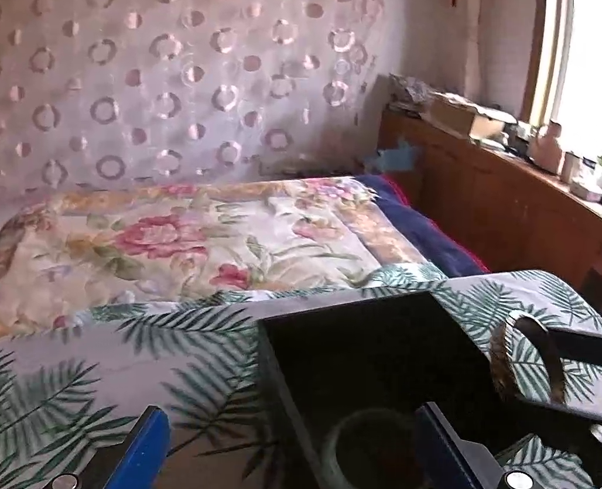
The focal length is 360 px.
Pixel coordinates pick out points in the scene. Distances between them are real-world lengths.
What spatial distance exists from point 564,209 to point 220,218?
4.063 feet

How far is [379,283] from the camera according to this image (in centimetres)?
76.7

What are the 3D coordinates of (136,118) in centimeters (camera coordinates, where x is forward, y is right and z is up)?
(166.3, -83.2, 68.9)

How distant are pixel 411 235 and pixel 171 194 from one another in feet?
2.696

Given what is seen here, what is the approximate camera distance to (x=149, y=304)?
2.226 ft

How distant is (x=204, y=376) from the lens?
229 millimetres

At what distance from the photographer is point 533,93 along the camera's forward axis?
1.508m

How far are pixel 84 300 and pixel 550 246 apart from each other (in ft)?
5.050

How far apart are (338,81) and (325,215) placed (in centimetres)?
115.7

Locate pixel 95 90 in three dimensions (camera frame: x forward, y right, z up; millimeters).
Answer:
(1501, -1010, 834)

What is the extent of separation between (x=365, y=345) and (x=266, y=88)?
186.8 cm

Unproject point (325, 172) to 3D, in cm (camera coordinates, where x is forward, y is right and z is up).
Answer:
(215.3, 14.6, 43.8)

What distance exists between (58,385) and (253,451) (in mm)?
152

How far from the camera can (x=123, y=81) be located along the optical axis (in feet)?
5.053

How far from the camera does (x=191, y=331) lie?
0.870 ft

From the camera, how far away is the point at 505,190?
4.502ft

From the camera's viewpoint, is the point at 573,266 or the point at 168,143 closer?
the point at 573,266

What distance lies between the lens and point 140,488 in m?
0.073

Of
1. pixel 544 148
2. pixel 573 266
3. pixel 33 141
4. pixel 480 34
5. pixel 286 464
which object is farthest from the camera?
pixel 480 34

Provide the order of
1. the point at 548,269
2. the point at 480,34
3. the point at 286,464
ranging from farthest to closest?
the point at 480,34
the point at 548,269
the point at 286,464

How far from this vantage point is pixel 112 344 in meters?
0.244

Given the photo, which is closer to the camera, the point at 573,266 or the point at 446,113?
the point at 573,266

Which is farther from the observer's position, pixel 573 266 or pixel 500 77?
pixel 500 77
